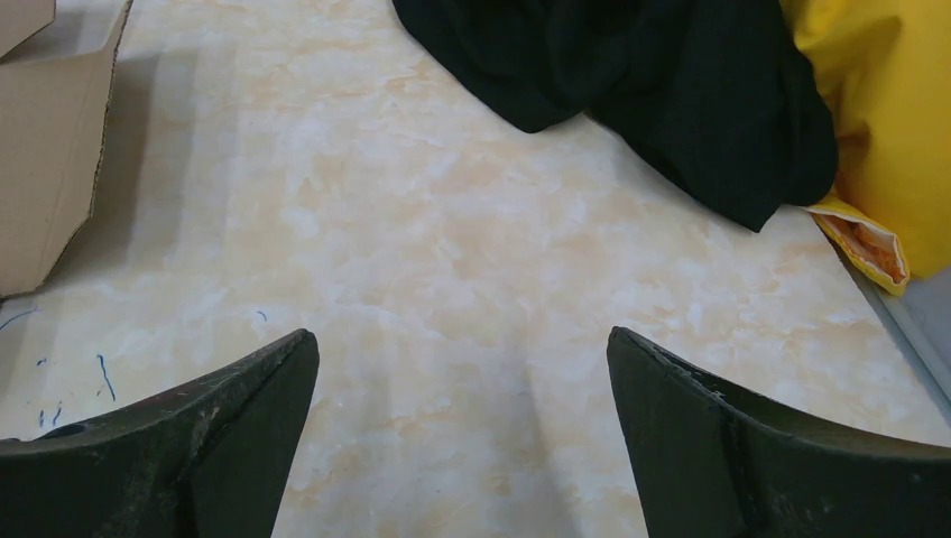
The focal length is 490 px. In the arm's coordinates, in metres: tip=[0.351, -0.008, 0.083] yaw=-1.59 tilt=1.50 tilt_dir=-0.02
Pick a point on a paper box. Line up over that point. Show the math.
Paper box: pixel (57, 67)
Going straight down, the gripper lands at: (455, 418)
Offset right in the image ≈ -0.262 m
Offset up in the image ≈ 0.216 m
Image right, in the arm's axes = (cos(yaw), sin(yaw)) = (cos(-1.59), sin(-1.59)) = (-0.019, -1.000)
Image up, in the arm's axes = (-sin(yaw), cos(yaw)) = (1.000, -0.019)
Move = offset right * image right + offset up * image up = -0.262 * (-0.019, -1.000) + 0.216 * (1.000, -0.019) = (0.221, 0.258) m
Goal = tip + move = (0.351, -0.008) + (0.221, 0.258) = (0.572, 0.250) m
Length of the move = sqrt(0.221^2 + 0.258^2) = 0.340 m
Lined up already (within 0.02 m)? 0.340 >= 0.02, so no
